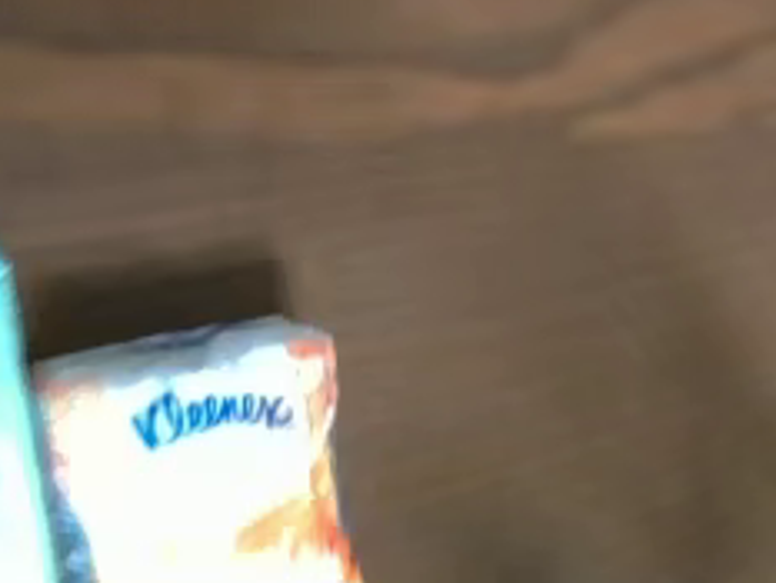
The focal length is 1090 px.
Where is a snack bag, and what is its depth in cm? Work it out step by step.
Pixel: (194, 488)
Endpoints: (92, 580), (345, 539)
Apparent size = sqrt((345 - 92)^2 + (580 - 539)^2) = 256 px
Physical size ≈ 4.5 cm
Depth = focal length * physical size / apparent size = 1090 * 4.5 / 256 = 19.2 cm
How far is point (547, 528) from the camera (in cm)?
26.6
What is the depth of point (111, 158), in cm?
19.7
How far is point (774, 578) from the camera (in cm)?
32.1
